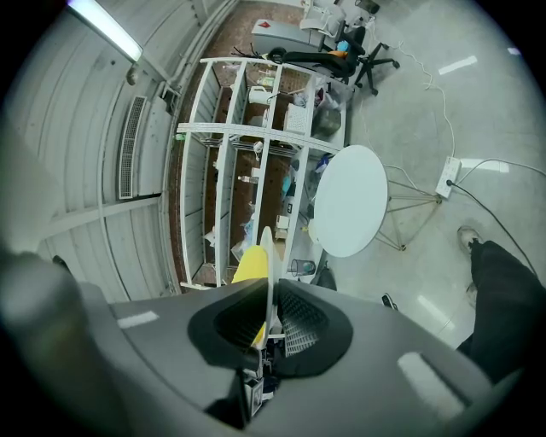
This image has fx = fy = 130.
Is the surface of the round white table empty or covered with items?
The top of the round white table is empty.
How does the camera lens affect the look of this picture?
The wide fisheye lens bends straight lines and leaves the corners dark.
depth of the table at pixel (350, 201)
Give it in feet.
1.6 ft
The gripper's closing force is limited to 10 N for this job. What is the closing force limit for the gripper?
10 N
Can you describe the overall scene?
This is a fisheye view of an indoor workspace, turned on its side, with a shelving unit holding assorted items and a round white table beside it. Office chair parts and cables are on the shiny grey floor, and someone's dark-trousered leg shows at the right. Part of a grey gripper fills the bottom of the view.
